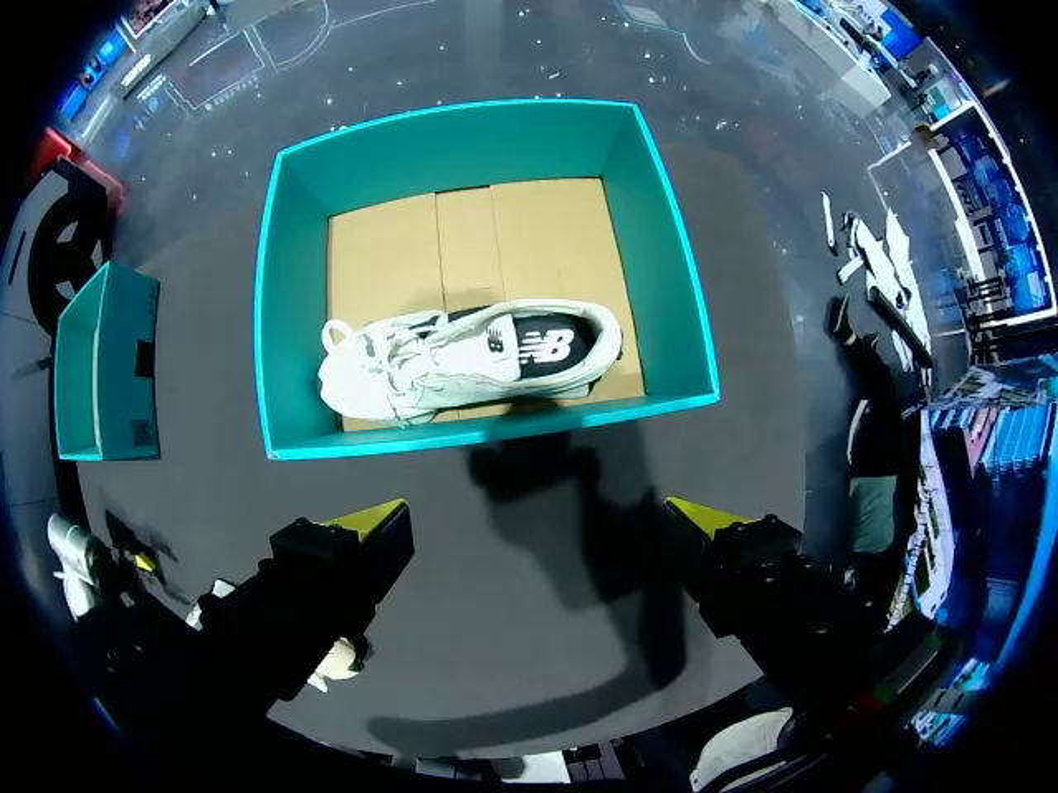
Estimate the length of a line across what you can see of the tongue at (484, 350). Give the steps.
Actual span ≈ 6.5 cm
Edges: (438, 356), (517, 346)
Span in pixels = √((517 − 438)² + (356 − 346)²) = 80 px
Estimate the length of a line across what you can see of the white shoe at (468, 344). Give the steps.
Actual span ≈ 7.1 cm
Edges: (465, 313), (475, 401)
Span in pixels = √((475 − 465)² + (401 − 313)²) = 89 px
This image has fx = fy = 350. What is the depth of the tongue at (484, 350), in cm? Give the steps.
Distance from the camera = focal length × actual span / span in pixels = 350 × 6.5 / 80 = 28.4 cm
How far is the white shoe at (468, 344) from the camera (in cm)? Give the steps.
Distance from the camera = focal length × actual span / span in pixels = 350 × 7.1 / 89 = 27.9 cm
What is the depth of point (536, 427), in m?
0.24
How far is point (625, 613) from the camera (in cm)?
37.4
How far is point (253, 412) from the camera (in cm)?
34.0
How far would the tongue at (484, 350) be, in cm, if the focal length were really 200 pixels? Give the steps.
Distance from the camera = focal length × actual span / span in pixels = 200 × 6.5 / 80 = 16.2 cm
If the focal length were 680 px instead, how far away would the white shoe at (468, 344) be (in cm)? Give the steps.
Distance from the camera = focal length × actual span / span in pixels = 680 × 7.1 / 89 = 54.2 cm
